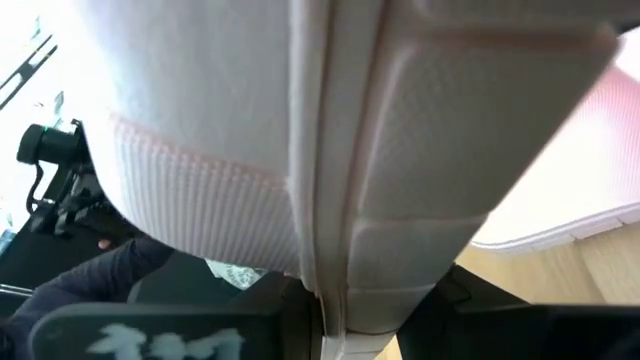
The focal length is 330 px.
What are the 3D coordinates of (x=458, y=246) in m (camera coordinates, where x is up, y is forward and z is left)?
(-0.013, 0.065, -0.028)

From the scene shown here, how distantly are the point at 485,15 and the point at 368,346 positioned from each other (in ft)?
0.27

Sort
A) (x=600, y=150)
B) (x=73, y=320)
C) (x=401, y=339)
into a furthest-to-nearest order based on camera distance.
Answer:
1. (x=600, y=150)
2. (x=401, y=339)
3. (x=73, y=320)

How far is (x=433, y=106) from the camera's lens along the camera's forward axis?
0.165ft

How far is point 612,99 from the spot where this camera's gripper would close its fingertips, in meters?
0.20

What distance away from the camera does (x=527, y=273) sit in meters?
0.37

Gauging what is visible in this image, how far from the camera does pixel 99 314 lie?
0.04 metres

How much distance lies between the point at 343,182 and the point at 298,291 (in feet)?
0.08

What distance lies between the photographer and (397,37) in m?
0.05

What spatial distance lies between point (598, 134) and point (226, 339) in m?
0.25

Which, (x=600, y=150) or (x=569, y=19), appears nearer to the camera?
(x=569, y=19)

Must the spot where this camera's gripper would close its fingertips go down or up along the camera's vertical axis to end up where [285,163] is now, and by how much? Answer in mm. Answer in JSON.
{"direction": "up", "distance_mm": 22}

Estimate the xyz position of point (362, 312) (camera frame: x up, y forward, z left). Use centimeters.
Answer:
(-3.1, 7.7, -1.0)

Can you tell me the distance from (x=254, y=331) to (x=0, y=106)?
3501 millimetres

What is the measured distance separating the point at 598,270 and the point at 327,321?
0.685 feet

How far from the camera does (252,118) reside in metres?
0.05

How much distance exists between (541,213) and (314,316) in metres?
0.21

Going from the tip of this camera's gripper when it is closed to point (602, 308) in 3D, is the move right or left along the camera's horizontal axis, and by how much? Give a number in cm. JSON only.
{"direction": "right", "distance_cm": 2.0}

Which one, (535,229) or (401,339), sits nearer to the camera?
(401,339)

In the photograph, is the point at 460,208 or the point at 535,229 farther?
the point at 535,229

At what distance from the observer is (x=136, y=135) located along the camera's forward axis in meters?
0.06

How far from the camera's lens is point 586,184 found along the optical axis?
0.653 feet

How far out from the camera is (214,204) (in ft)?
0.21

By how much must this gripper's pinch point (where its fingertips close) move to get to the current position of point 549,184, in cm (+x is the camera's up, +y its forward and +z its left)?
(1.8, 11.0, -14.5)

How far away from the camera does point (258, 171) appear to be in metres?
0.06

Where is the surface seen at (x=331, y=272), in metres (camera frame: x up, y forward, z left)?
(-0.020, 0.072, -0.002)

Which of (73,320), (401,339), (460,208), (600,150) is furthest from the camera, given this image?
(600,150)
